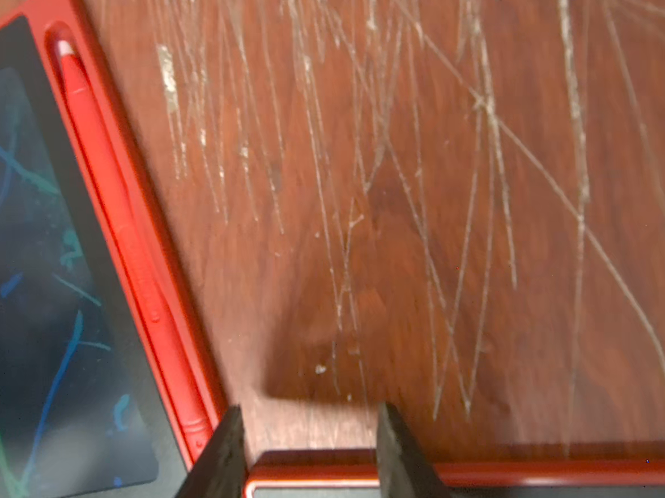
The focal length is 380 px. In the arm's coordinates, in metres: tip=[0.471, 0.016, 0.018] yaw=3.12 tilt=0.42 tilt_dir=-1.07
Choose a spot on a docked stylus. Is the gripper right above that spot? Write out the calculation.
Docked stylus: pixel (116, 207)
Going straight down, the gripper lands at: (321, 423)
Error right in the picture ≈ -0.058 m
Error up in the picture ≈ 0.051 m
Picture right, in the arm's axes = (cos(yaw), sin(yaw)) = (cos(3.12), sin(3.12)) = (-1.000, 0.022)
Picture up, in the arm's axes = (-sin(yaw), cos(yaw)) = (-0.022, -1.000)
Move = error right * picture right + error up * picture up = -0.058 * (-1.000, 0.022) + 0.051 * (-0.022, -1.000) = (0.057, -0.052) m
New position = tip + move = (0.471, 0.016) + (0.057, -0.052) = (0.528, -0.036) m
Distance to move = sqrt(0.057^2 + (-0.052)^2) = 0.077 m
Lined up (within 0.02 m)? 0.077 >= 0.02, so no
